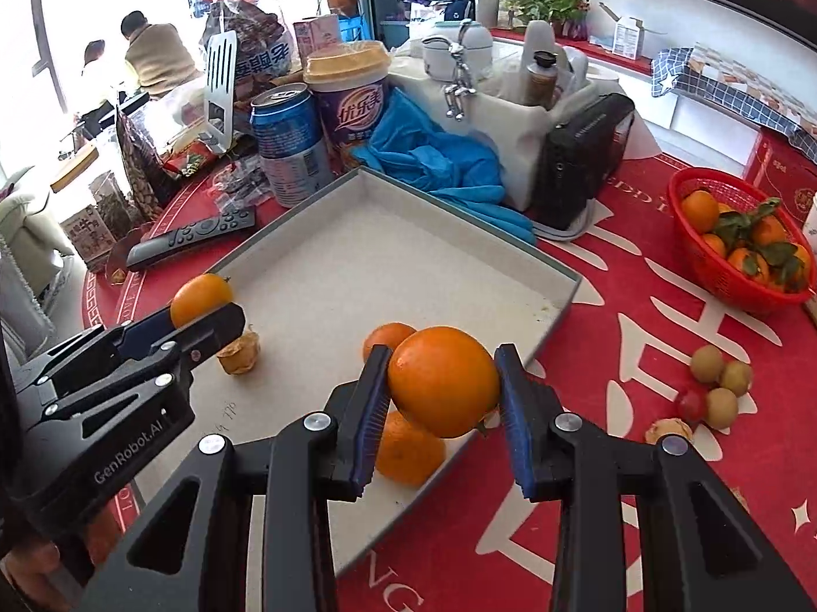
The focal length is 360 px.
**How wide is the fruit at (445, 387), for grasping purposes?**
That'd be about 3 cm.

**Depth of the fruit at (445, 387) from the viewer?**
I'd say 9 cm.

**What's the range from the camera to the red basket at (716, 275)?**
I'd say 21 cm.

